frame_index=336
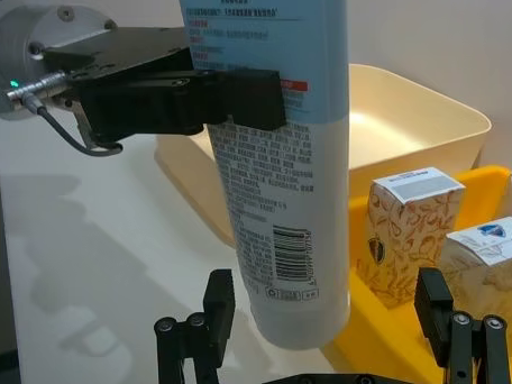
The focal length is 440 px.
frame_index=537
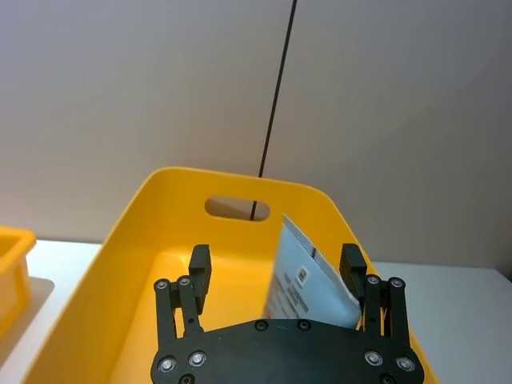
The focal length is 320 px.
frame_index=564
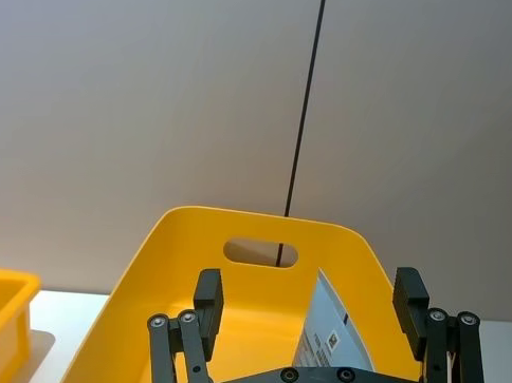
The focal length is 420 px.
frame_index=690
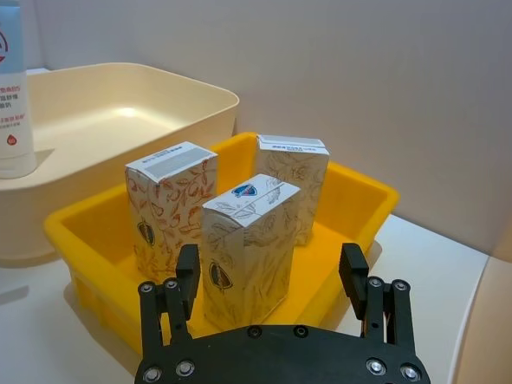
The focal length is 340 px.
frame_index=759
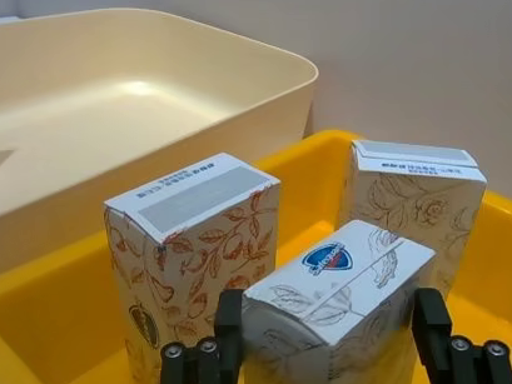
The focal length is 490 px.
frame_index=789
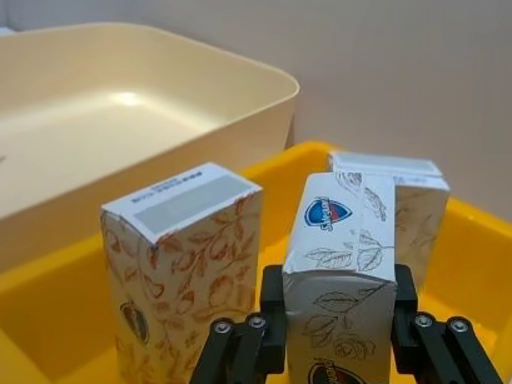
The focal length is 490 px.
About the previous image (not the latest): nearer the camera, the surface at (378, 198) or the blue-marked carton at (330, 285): The blue-marked carton at (330, 285)
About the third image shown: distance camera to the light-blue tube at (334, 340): 17.7 cm
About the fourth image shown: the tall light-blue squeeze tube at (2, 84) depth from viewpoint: 32.5 cm
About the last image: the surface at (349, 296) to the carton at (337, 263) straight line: 1.1 cm
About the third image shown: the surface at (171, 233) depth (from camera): 41.8 cm
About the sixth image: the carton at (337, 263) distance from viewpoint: 15.0 cm
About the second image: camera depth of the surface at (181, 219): 38.2 cm
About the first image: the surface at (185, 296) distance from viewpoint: 34.8 cm
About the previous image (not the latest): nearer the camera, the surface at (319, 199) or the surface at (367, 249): The surface at (367, 249)
